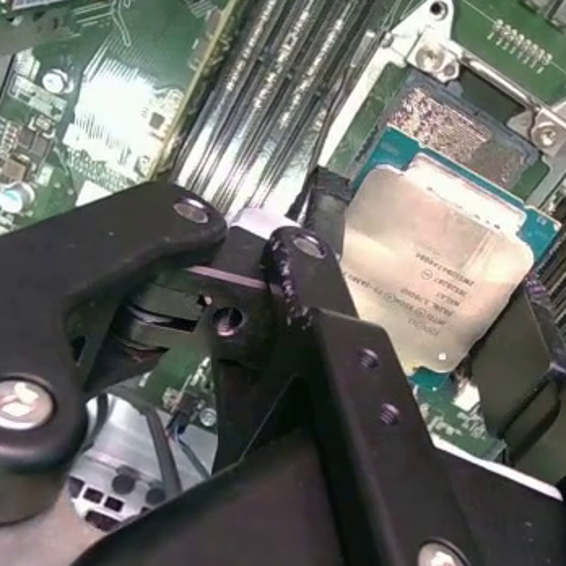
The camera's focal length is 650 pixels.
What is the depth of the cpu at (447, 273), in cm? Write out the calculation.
Physical size ≈ 4.3 cm
Edges: (347, 209), (502, 308)
Size in the image = √((502 − 347)² + (308 − 209)²) = 184 px
Depth = focal length × physical size ÷ size in the image = 650 × 4.3 ÷ 184 = 15.2 cm
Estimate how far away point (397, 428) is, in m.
0.079
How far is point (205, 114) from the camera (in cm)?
21.3
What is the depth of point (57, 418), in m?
0.063
